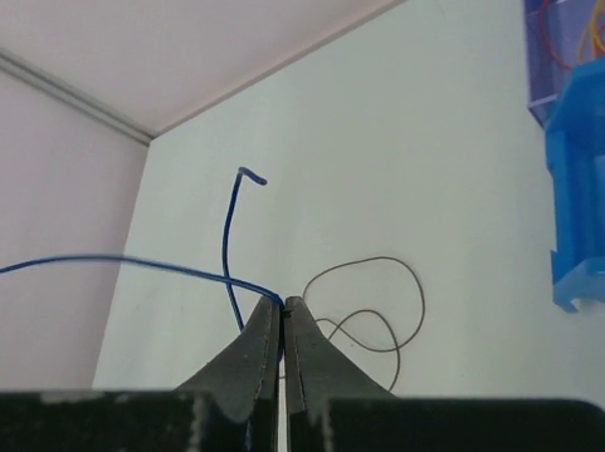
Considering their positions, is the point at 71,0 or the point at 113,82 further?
the point at 113,82

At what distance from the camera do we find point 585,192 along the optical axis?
40.0cm

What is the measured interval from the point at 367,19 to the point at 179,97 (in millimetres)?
421

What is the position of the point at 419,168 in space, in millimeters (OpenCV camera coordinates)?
(128, -62, 546)

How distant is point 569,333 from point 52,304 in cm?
84.1

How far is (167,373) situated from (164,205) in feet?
1.089

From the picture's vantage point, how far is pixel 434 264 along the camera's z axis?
1.609 ft

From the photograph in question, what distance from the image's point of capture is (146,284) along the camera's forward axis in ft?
2.832

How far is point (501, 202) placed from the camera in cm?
46.6

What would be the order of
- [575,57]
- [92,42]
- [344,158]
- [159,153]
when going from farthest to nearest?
[159,153], [92,42], [344,158], [575,57]

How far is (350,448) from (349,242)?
548 mm

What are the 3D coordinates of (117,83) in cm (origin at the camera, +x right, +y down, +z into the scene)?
(-35.4, -27.2, 93.9)

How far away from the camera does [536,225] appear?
0.436 m

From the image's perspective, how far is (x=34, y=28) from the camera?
0.818 m

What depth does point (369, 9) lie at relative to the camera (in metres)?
0.714

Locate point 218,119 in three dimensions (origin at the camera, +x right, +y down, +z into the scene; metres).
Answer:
(-0.153, -0.191, 0.893)

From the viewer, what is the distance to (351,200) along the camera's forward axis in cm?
59.8

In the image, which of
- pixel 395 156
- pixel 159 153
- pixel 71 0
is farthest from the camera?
pixel 159 153

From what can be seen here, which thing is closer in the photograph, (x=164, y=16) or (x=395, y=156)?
(x=395, y=156)

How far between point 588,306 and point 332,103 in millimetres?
423

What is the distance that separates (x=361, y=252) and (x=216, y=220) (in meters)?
0.304

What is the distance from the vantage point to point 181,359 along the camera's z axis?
715 millimetres

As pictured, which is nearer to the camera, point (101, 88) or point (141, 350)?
point (141, 350)
